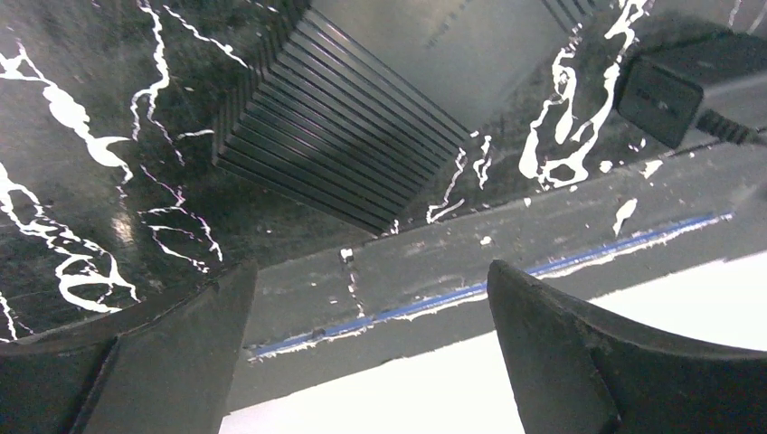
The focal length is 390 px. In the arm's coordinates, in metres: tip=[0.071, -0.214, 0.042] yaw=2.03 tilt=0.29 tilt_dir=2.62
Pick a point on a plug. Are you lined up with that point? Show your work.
Plug: pixel (694, 97)
Spot straight below the gripper: (353, 213)
Offset right in the picture ≈ 0.118 m
Offset up in the picture ≈ 0.056 m
Picture right, in the arm's axes = (cos(yaw), sin(yaw)) = (cos(2.03), sin(2.03)) = (-0.443, 0.896)
Picture up, in the arm's axes = (-sin(yaw), cos(yaw)) = (-0.896, -0.443)
Move = offset right × picture right + offset up × picture up = 0.118 × (-0.443, 0.896) + 0.056 × (-0.896, -0.443) = (-0.102, 0.081) m
New position = tip + move = (0.071, -0.214) + (-0.102, 0.081) = (-0.031, -0.133) m
Distance to move = √((-0.102)² + 0.081²) = 0.130 m
Lined up (within 0.02 m)? 0.130 ≥ 0.02, so no
